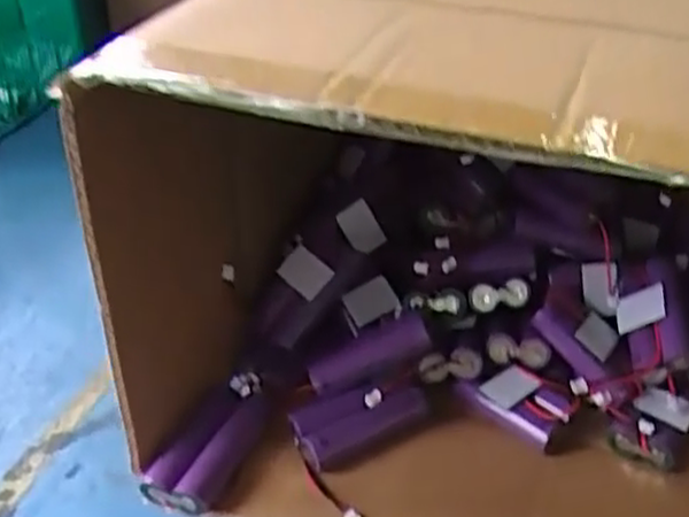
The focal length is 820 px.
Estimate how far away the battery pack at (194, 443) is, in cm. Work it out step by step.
Endpoints: (253, 394), (167, 508)
Real size ≈ 7.1 cm
Apparent size = √((253 − 167)² + (508 − 394)²) = 143 px
Depth = focal length × real size ÷ apparent size = 820 × 7.1 ÷ 143 = 40.7 cm
